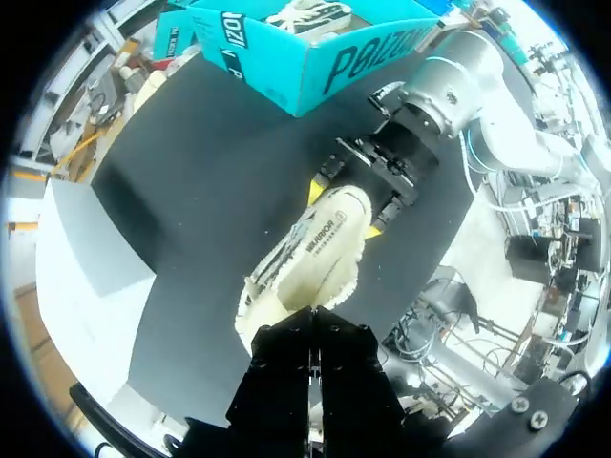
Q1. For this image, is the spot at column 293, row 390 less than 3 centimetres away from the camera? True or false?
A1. False

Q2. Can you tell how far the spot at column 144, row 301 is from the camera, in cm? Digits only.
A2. 24.9

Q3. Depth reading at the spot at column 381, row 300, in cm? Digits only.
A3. 31.7

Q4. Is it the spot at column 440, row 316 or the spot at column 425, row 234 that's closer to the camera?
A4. spot at column 425, row 234

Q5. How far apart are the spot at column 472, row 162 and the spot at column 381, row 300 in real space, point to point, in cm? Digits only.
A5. 38.3

